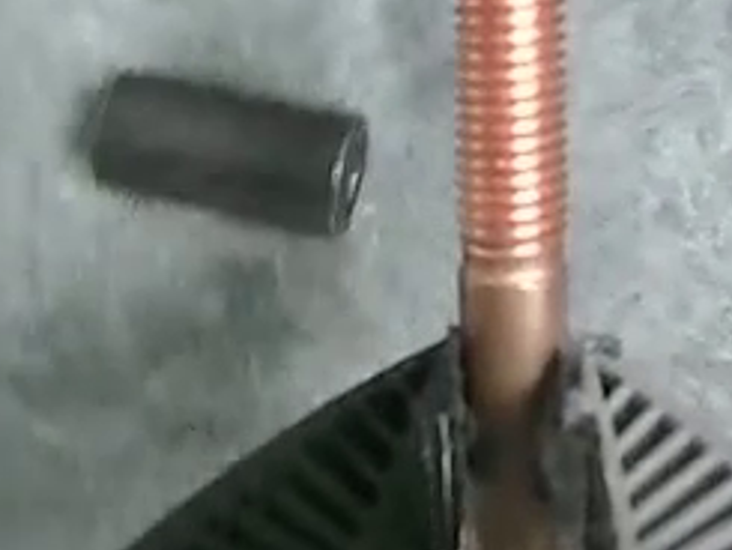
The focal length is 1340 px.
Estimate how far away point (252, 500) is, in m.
0.11
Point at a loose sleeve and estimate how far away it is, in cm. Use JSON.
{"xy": [222, 153], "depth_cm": 18.3}
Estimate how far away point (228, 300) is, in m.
0.20
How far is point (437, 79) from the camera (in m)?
0.19
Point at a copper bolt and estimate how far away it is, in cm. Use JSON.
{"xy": [512, 97], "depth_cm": 11.7}
